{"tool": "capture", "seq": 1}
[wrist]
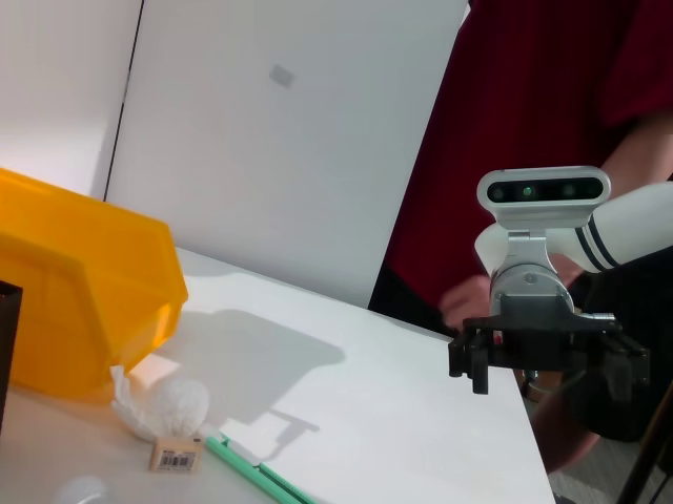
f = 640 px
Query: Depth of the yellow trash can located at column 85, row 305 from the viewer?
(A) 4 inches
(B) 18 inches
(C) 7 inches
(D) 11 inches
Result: (B)
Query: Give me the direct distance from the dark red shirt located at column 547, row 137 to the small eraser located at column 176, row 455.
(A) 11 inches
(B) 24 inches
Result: (B)
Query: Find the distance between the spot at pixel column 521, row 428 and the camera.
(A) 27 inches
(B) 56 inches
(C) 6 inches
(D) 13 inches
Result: (A)
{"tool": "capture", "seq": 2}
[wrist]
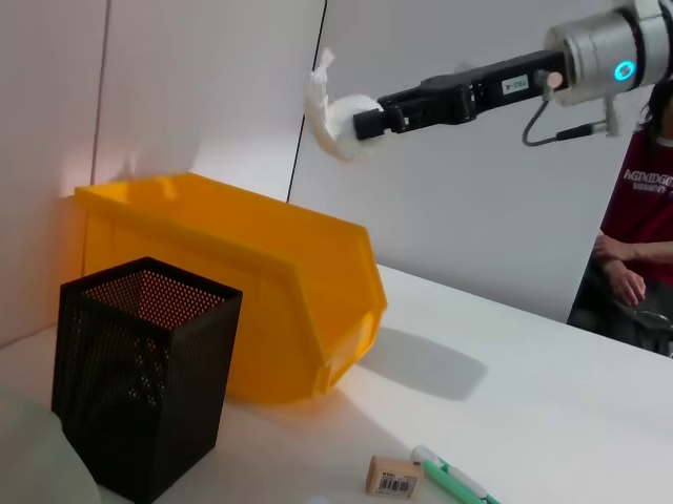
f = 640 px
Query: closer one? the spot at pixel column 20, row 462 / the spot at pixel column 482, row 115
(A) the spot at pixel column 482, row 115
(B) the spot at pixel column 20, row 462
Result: (B)
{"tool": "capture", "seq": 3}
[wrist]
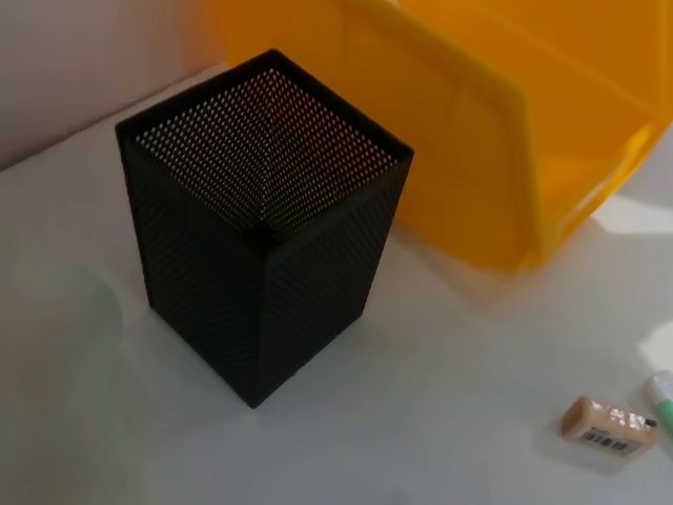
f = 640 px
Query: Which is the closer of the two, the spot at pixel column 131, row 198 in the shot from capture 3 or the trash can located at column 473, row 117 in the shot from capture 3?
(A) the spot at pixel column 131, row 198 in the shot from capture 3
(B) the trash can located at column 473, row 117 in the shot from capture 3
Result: (A)
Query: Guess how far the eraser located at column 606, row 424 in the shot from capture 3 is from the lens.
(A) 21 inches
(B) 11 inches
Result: (B)
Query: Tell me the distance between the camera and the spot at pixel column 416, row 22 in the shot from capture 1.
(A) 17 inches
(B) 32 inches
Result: (B)
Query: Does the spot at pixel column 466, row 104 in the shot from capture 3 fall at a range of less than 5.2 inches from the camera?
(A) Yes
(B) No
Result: (B)
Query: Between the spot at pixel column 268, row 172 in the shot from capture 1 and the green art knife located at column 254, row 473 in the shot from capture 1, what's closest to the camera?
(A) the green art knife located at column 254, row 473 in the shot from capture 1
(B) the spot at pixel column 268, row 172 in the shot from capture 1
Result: (A)
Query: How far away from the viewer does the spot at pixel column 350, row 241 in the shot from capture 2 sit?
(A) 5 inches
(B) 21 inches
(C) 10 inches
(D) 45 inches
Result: (B)
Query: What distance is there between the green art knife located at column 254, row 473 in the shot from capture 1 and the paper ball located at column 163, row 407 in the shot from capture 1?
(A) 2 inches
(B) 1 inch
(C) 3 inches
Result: (C)
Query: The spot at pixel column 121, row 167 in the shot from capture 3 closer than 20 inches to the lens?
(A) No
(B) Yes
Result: (B)
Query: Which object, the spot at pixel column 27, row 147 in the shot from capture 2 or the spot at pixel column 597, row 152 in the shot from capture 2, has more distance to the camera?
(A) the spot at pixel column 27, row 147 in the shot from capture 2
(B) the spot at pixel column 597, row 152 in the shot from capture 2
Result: (B)
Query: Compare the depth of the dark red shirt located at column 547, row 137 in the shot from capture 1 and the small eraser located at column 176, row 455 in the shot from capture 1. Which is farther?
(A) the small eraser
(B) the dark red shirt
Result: (B)
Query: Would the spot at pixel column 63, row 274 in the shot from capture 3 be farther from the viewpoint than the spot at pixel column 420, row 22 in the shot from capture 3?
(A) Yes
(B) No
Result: (A)
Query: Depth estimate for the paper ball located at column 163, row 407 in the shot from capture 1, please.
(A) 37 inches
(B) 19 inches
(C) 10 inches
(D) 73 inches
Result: (B)
